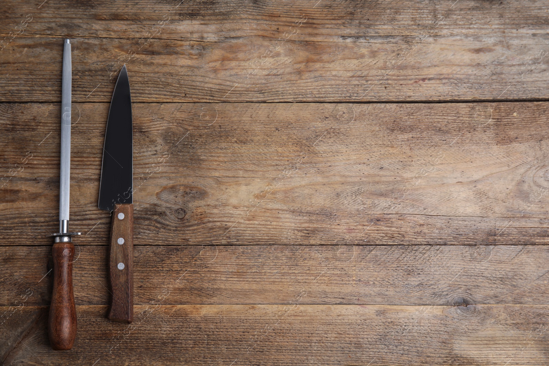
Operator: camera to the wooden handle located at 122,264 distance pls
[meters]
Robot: 0.392 meters
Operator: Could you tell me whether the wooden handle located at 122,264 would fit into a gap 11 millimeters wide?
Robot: no
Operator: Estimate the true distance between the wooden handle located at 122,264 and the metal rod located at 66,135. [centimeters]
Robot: 14.5 centimeters
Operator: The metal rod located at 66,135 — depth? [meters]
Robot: 0.400 meters
